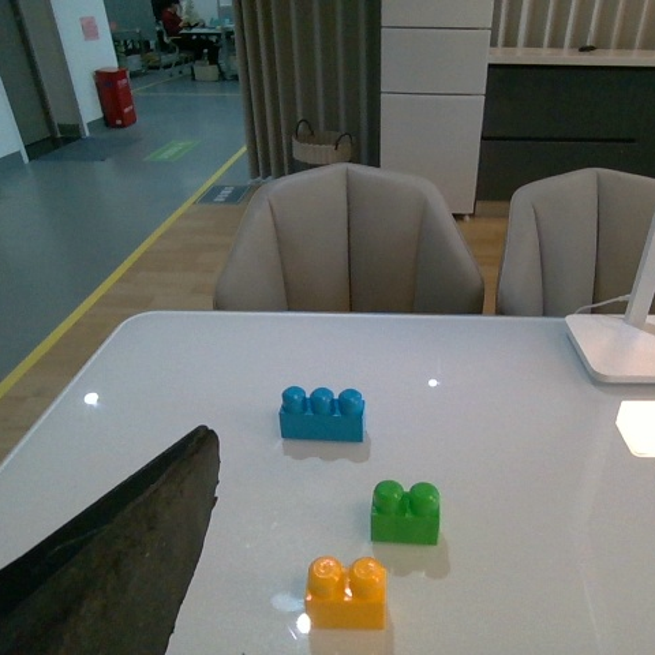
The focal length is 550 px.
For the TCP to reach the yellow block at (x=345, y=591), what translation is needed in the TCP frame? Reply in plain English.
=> The move is 42 mm left, 313 mm down and 187 mm forward.
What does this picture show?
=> It shows a few toy building blocks on a glossy white table, with padded chairs behind it and a dark object reaching in from the lower left.
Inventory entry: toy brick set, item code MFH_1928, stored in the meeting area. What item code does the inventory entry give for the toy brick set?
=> MFH_1928
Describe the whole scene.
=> A shiny white table with colourful toy bricks on it fills the front of the view, and a white stand sits at its right edge. Behind it are padded chairs, a curtain, a basket and some cabinets. On the left, a grey floor leads past a red bin to a person sitting in the background.
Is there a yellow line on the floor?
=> Yes, a yellow line runs along the floor on the left.
